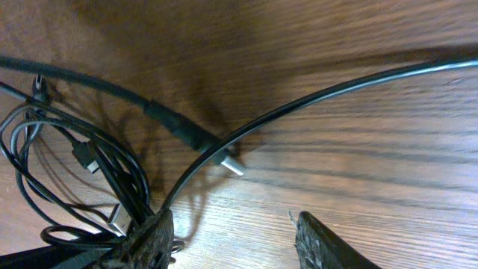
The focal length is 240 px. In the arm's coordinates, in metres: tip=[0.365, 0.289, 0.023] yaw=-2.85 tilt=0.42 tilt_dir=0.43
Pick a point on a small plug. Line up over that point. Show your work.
Small plug: pixel (82, 153)
Spot straight below the gripper: (262, 177)
Error right in the picture ≈ -0.116 m
Error up in the picture ≈ -0.008 m (measured parallel to the ground, though from here the point appears above the landing spot)
Picture right, in the arm's axes = (cos(yaw), sin(yaw)) = (cos(-2.85), sin(-2.85)) = (-0.958, -0.287)
Picture up, in the arm's axes = (-sin(yaw), cos(yaw)) = (0.287, -0.958)
Move = error right × picture right + error up × picture up = -0.116 × (-0.958, -0.287) + (-0.008) × (0.287, -0.958) = (0.109, 0.041) m
Goal = tip + move = (0.365, 0.289) + (0.109, 0.041) = (0.474, 0.330) m
Length of the move = √(0.109² + 0.041²) = 0.116 m
Lined up before the move (within 0.02 m)? 0.116 ≥ 0.02, so no
